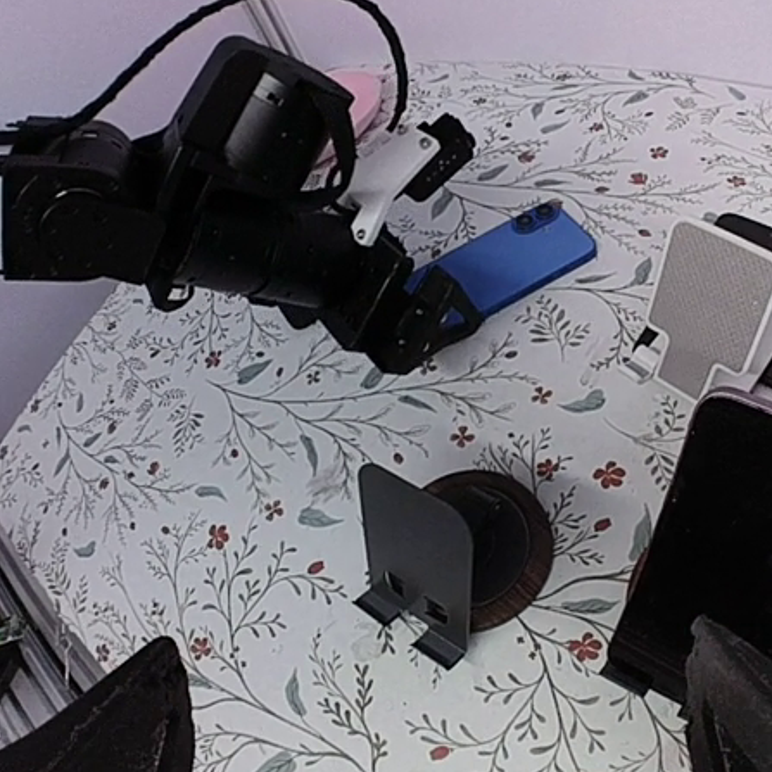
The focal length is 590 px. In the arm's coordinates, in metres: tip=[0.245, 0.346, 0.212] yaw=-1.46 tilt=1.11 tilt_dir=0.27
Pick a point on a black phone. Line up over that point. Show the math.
Black phone: at (771, 486)
Going straight down, the gripper lands at: (566, 715)
Offset right in the picture: about 0.092 m
Offset up in the picture: about 0.059 m
Picture right, in the arm's axes = (cos(yaw), sin(yaw)) = (cos(-1.46), sin(-1.46)) = (0.111, -0.994)
Picture up, in the arm's axes = (-sin(yaw), cos(yaw)) = (0.994, 0.111)
Move = offset right * picture right + offset up * picture up = 0.092 * (0.111, -0.994) + 0.059 * (0.994, 0.111) = (0.069, -0.085) m
New position = tip + move = (0.245, 0.346) + (0.069, -0.085) = (0.314, 0.261) m
Distance to move = sqrt(0.069^2 + (-0.085)^2) = 0.109 m
Lined up to begin with (within 0.02 m)? 0.109 >= 0.02, so no
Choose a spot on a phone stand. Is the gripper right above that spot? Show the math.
Phone stand: at (460, 551)
Going straight down, the gripper lands at: (566, 715)
Offset right in the picture: about -0.030 m
Offset up in the picture: about 0.070 m
Picture right, in the arm's axes = (cos(yaw), sin(yaw)) = (cos(-1.46), sin(-1.46)) = (0.111, -0.994)
Picture up, in the arm's axes = (-sin(yaw), cos(yaw)) = (0.994, 0.111)
Move = offset right * picture right + offset up * picture up = -0.030 * (0.111, -0.994) + 0.070 * (0.994, 0.111) = (0.066, 0.038) m
New position = tip + move = (0.245, 0.346) + (0.066, 0.038) = (0.311, 0.384) m
Distance to move = sqrt(0.066^2 + 0.038^2) = 0.076 m
Lined up (within 0.02 m)? 0.076 >= 0.02, so no
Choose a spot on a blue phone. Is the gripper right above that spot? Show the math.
Blue phone: at (506, 263)
Going straight down, the gripper lands at: (566, 715)
Offset right in the picture: about -0.003 m
Offset up in the picture: about 0.295 m
Picture right, in the arm's axes = (cos(yaw), sin(yaw)) = (cos(-1.46), sin(-1.46)) = (0.111, -0.994)
Picture up, in the arm's axes = (-sin(yaw), cos(yaw)) = (0.994, 0.111)
Move = offset right * picture right + offset up * picture up = -0.003 * (0.111, -0.994) + 0.295 * (0.994, 0.111) = (0.293, 0.036) m
New position = tip + move = (0.245, 0.346) + (0.293, 0.036) = (0.538, 0.382) m
Distance to move = sqrt(0.293^2 + 0.036^2) = 0.295 m
Lined up (within 0.02 m)? 0.295 >= 0.02, so no
